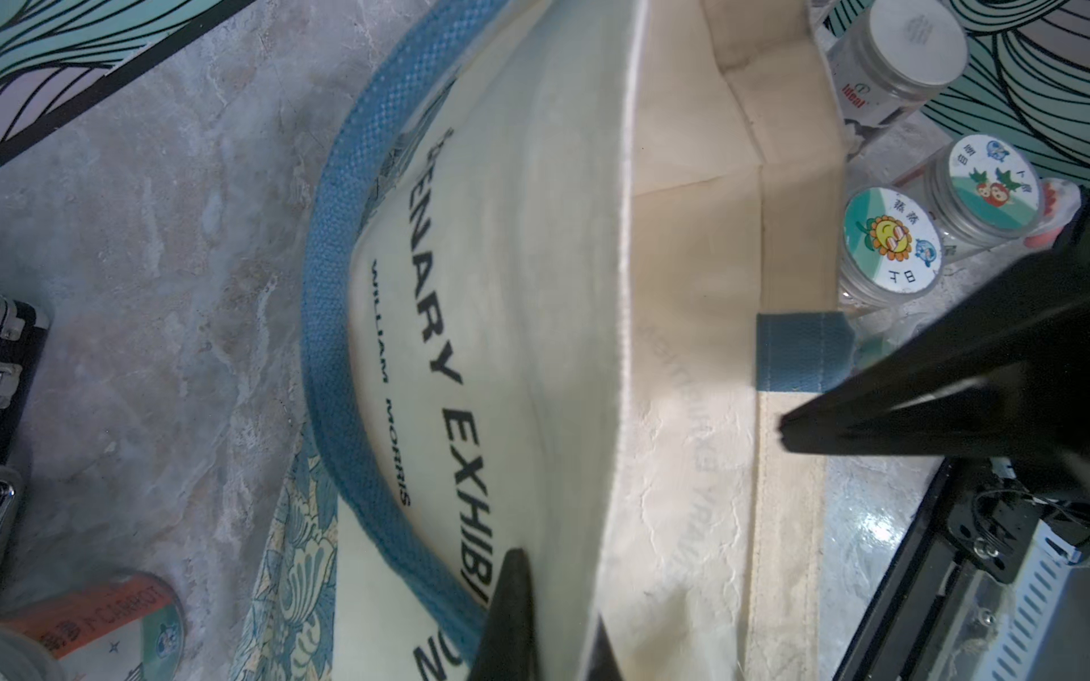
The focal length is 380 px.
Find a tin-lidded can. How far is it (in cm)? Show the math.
Pixel: (891, 253)
Edge pixels: (891, 188), (891, 306)
Apparent size = 306 - 188 = 118 px
Actual size ≈ 8.0 cm
Depth = focal length · actual size / apparent size = 380 · 8.0 / 118 = 25.8 cm
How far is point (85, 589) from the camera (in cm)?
24.2
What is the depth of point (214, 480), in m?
0.262
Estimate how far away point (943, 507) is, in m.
0.317
